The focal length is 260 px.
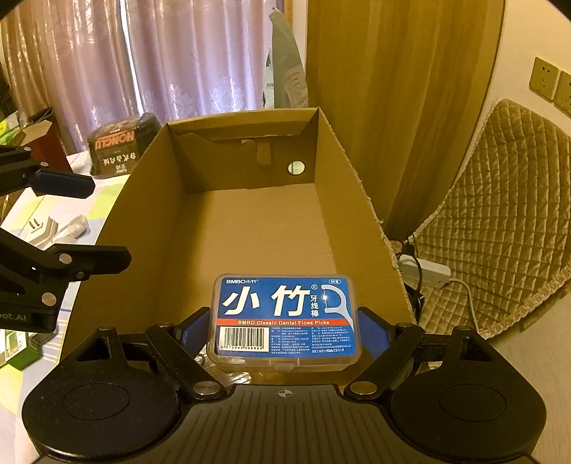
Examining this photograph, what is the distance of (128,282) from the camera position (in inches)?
8.30

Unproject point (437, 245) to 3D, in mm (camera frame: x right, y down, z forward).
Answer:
(441, -7, 682)

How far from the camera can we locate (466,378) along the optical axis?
51 millimetres

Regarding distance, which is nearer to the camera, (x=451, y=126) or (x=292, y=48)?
(x=292, y=48)

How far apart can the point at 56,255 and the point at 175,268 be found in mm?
220

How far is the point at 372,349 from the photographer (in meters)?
0.106

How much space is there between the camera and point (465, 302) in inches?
22.07

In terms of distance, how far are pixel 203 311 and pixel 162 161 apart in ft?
0.831

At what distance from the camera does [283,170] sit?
388 millimetres

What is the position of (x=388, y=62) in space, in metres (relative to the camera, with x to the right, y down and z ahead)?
(0.227, -0.406, 0.453)

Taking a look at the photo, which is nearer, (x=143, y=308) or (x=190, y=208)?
(x=143, y=308)

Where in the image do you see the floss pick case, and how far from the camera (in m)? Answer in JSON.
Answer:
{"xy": [285, 314], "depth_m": 0.128}

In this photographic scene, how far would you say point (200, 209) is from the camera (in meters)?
0.376

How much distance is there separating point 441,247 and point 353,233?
22.82 inches

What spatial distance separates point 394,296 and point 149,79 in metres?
1.545

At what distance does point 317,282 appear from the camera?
0.457 ft

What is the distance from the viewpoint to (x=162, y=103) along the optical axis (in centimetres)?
122.1

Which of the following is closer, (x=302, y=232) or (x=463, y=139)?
(x=302, y=232)
